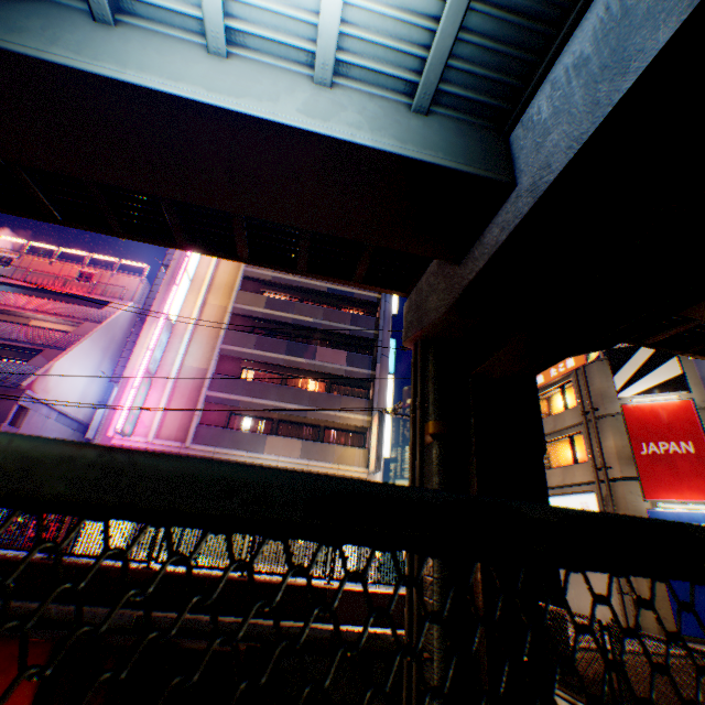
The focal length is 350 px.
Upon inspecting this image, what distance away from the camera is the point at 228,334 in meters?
22.7

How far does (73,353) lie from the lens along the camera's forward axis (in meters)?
21.7

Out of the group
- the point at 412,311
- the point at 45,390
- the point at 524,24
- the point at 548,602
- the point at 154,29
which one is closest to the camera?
the point at 548,602

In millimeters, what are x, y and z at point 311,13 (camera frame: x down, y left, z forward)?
(-5285, 645, 5500)

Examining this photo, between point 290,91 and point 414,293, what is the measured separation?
20.6 ft

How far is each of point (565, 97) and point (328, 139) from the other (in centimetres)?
348

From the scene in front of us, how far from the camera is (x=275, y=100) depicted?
5664 mm

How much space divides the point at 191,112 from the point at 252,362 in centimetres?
1913

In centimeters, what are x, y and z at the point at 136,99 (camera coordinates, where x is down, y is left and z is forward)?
(-386, 330, 538)

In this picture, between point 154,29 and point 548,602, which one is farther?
point 154,29

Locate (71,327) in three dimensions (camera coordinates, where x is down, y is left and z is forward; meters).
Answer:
(-1.79, 20.30, 25.42)

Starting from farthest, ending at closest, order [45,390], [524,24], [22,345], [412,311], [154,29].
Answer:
1. [22,345]
2. [45,390]
3. [412,311]
4. [154,29]
5. [524,24]

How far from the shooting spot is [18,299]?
25016 millimetres

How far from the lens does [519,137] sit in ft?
20.2

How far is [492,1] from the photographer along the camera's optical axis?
17.0 ft

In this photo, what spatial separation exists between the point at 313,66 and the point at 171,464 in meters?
7.72

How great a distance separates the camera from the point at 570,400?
812 inches

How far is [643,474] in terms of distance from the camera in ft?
51.3

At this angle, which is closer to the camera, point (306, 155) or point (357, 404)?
point (306, 155)

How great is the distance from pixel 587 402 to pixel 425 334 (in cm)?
1342

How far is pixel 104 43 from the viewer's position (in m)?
5.41

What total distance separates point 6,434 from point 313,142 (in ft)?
20.9

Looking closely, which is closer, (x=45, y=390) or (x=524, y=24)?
(x=524, y=24)
